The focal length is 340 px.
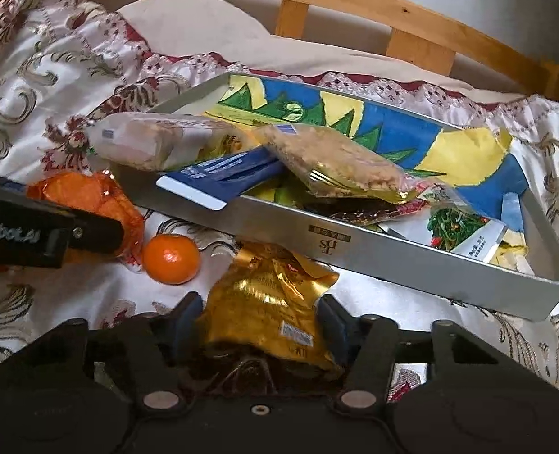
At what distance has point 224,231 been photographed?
20.9 centimetres

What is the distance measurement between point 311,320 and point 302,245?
61mm

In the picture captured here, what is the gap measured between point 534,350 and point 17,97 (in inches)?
18.98

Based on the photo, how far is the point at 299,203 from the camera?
22.2 centimetres

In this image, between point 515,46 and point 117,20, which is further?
point 515,46

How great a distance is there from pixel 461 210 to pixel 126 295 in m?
0.221

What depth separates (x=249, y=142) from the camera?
27.2 centimetres

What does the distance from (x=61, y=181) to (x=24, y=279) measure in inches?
2.33

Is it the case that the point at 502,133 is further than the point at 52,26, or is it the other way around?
the point at 52,26

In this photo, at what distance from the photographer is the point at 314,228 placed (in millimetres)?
184

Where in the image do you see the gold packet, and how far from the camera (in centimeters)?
(270, 294), 14.0 centimeters

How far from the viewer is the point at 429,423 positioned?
0.047 meters

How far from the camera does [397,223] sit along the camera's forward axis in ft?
0.721

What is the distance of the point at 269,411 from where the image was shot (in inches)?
2.15

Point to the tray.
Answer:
[392,253]

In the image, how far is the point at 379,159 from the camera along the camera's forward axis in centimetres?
23.5

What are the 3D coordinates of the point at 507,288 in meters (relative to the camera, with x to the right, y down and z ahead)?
(0.138, 0.038, 0.167)

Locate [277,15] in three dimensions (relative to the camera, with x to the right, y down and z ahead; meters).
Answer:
(0.001, -0.352, 0.483)

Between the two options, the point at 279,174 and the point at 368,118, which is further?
the point at 368,118
